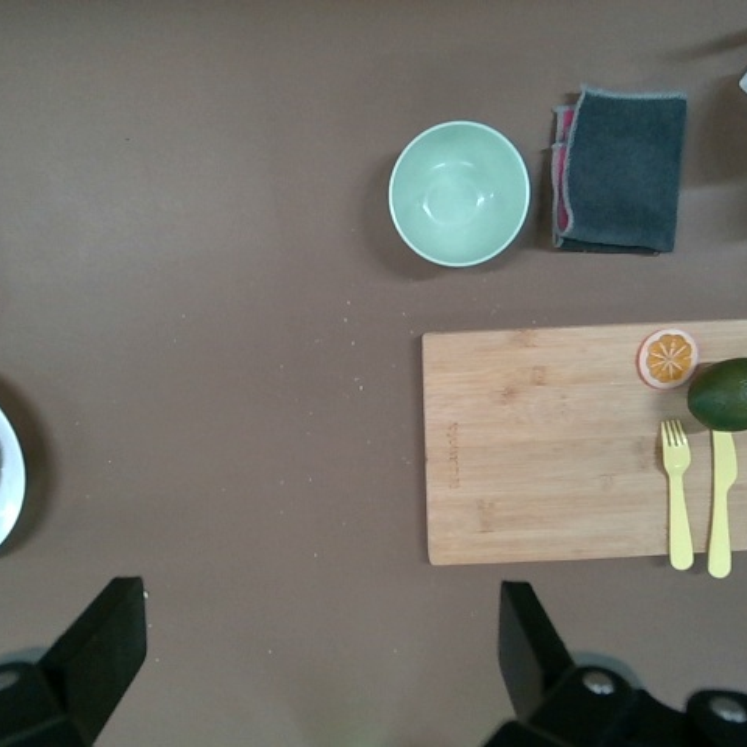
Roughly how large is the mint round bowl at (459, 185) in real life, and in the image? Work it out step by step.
Real size ≈ 12.0 cm
Opposite edges: (459, 122), (459, 266)
Size in pixels = 266 − 122 = 144 px
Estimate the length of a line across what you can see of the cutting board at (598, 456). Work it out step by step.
Real size ≈ 23.7 cm
Opposite edges: (592, 327), (603, 557)
Size in pixels = √((603 − 592)² + (557 − 327)²) = 230 px
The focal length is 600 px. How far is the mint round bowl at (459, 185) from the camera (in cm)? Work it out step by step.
Distance from the camera = focal length × real size / size in pixels = 600 × 12.0 / 144 = 50.0 cm
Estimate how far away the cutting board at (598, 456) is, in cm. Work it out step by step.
Distance from the camera = focal length × real size / size in pixels = 600 × 23.7 / 230 = 61.8 cm
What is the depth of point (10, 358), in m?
0.596
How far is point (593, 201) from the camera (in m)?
0.534
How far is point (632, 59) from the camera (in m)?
0.540
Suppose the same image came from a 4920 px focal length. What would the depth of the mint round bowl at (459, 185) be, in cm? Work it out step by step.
Distance from the camera = focal length × real size / size in pixels = 4920 × 12.0 / 144 = 410.0 cm
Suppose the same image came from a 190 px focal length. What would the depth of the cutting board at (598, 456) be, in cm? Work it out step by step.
Distance from the camera = focal length × real size / size in pixels = 190 × 23.7 / 230 = 19.6 cm
